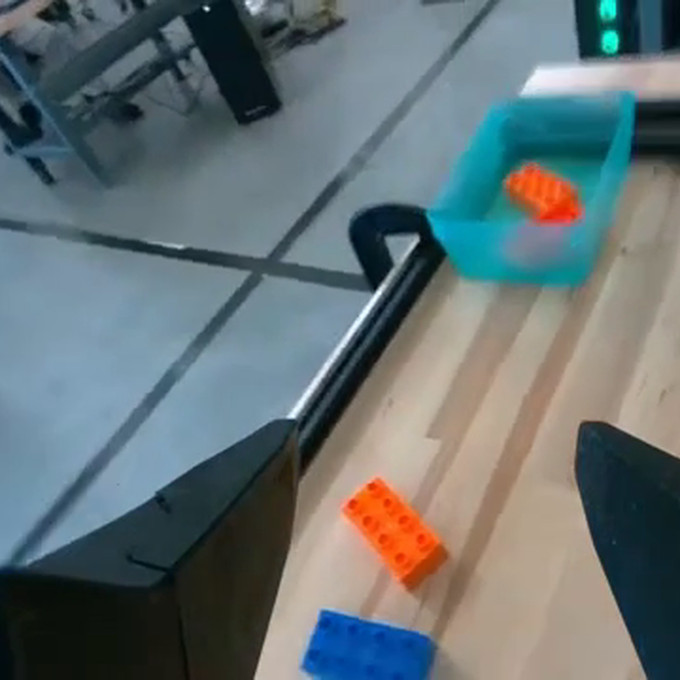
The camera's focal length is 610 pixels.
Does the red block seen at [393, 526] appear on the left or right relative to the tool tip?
left

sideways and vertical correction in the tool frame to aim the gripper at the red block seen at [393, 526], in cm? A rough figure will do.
left: 1 centimetre, then down: 17 centimetres

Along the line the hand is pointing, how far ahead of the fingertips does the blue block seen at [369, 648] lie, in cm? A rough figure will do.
15 centimetres

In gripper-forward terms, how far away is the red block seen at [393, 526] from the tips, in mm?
204 millimetres

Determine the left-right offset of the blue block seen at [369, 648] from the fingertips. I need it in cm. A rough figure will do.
left: 2 centimetres

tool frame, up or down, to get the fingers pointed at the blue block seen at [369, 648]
down

